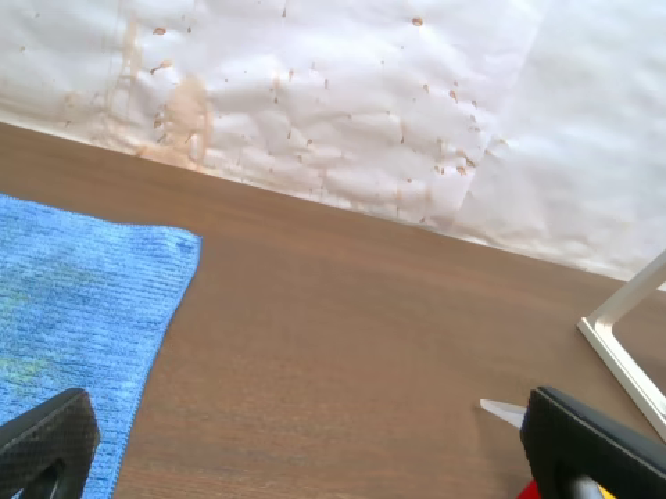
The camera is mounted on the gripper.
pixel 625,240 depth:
709 millimeters
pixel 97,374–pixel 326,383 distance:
163 millimeters
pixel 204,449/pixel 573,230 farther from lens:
Pixel 573,230
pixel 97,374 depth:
281 millimeters
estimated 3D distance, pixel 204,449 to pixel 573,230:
627 millimeters
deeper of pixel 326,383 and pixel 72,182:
Pixel 72,182
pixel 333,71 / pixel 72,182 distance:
336 millimeters
